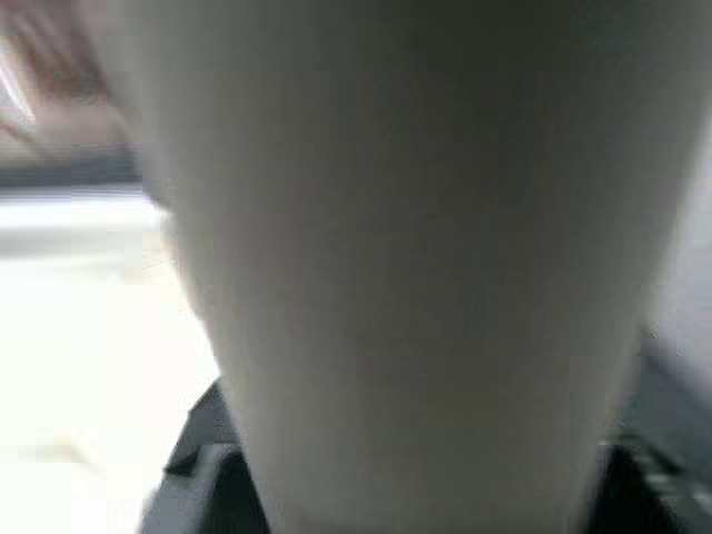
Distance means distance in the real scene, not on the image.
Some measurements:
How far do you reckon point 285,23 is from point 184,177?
1.8 centimetres
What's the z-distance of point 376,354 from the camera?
4.4 centimetres
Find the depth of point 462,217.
3.7 centimetres
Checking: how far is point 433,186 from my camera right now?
3.6 centimetres
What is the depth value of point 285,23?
3.2 centimetres
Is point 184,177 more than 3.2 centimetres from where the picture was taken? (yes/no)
yes
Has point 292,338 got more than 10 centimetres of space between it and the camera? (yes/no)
no
